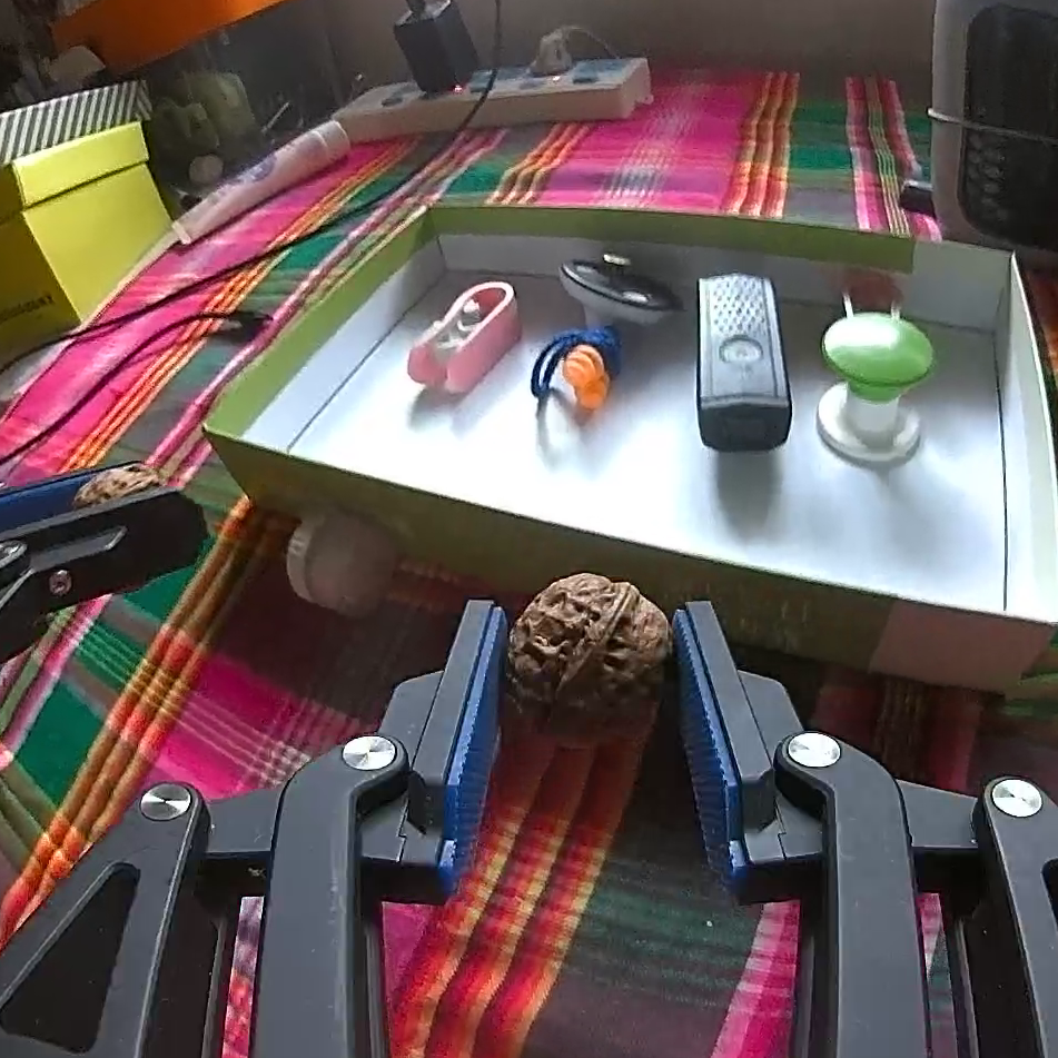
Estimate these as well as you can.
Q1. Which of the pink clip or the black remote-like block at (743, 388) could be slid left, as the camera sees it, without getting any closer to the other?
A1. The pink clip

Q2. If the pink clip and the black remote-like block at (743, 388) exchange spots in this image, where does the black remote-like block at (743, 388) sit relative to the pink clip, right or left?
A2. Left

